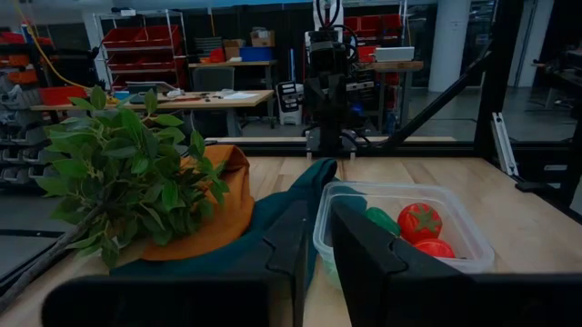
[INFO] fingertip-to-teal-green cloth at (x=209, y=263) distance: 11 inches
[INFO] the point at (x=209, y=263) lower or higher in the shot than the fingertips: lower
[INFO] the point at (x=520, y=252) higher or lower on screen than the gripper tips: lower
